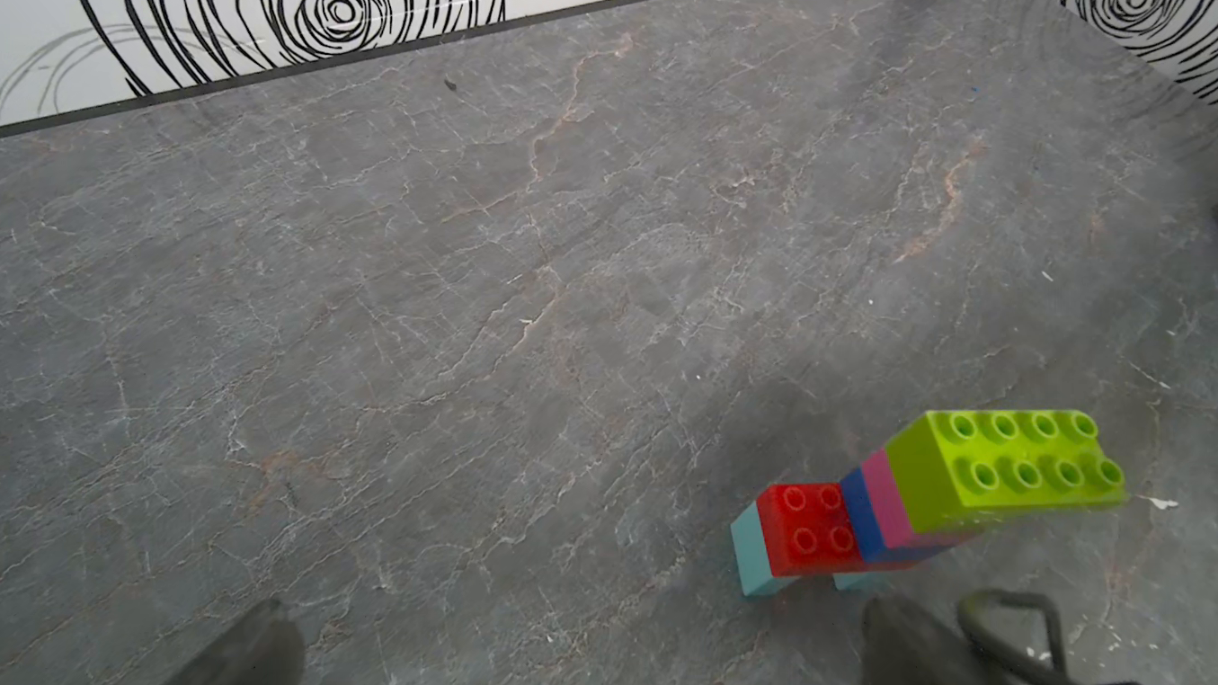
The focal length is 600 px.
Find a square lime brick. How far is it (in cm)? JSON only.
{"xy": [977, 465], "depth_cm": 20.0}
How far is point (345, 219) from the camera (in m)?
0.393
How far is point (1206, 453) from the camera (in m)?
0.362
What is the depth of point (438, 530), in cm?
29.4
